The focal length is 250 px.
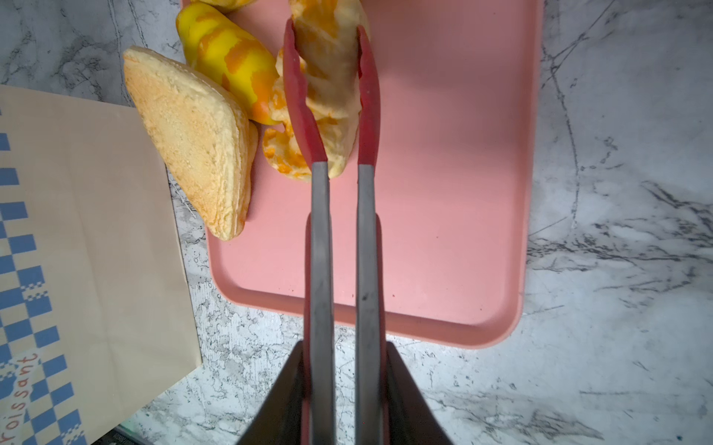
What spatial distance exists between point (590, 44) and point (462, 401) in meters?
0.24

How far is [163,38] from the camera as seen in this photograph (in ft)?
0.84

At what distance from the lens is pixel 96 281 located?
21.9 cm

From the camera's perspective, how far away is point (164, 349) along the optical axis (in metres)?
0.26

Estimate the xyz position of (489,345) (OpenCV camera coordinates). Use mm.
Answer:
(96, 82, 167)

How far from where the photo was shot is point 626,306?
0.495 feet

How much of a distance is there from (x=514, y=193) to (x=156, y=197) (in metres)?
0.33

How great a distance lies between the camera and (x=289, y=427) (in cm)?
6.3

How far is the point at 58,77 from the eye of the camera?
32.8 cm

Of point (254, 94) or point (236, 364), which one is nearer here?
point (254, 94)

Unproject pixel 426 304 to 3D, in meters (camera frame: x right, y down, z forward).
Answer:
(0.062, 0.065, 0.191)

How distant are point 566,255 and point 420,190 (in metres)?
0.10

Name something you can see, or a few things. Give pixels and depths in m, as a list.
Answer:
- pink tray [444,211]: 0.177 m
- braided roll [331,77]: 0.149 m

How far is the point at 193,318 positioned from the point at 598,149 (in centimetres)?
38.9

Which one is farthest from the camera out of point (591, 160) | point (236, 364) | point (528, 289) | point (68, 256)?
point (236, 364)

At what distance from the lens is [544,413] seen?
0.574ft

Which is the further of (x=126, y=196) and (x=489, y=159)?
(x=126, y=196)

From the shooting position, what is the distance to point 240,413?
0.950 ft
